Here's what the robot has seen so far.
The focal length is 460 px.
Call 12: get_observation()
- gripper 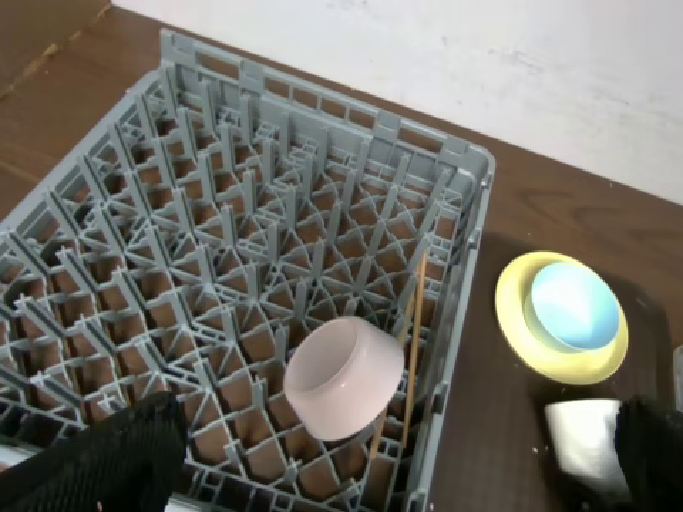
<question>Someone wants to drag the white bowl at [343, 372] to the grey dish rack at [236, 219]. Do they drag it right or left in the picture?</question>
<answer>Left.</answer>
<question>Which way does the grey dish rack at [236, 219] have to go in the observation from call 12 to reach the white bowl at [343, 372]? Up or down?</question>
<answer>Down.</answer>
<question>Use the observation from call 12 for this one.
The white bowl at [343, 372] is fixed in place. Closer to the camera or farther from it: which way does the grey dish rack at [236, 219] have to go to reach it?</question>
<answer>Closer.</answer>
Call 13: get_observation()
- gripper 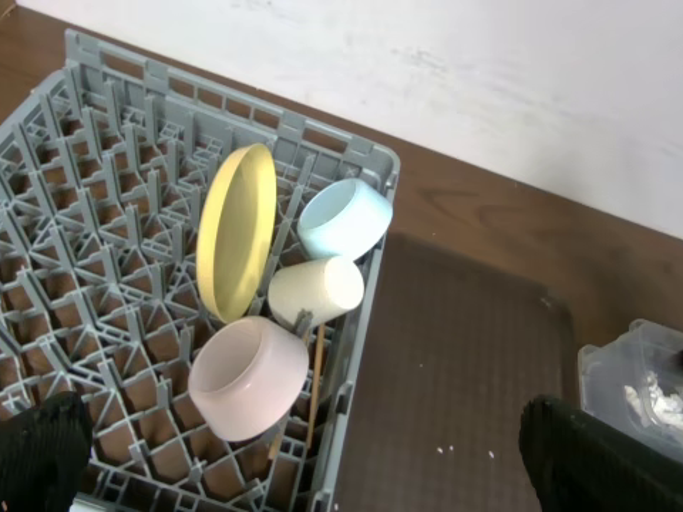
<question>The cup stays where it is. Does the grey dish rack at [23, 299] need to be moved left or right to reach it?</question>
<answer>Right.</answer>
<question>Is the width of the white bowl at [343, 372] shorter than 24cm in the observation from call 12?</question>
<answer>Yes.</answer>
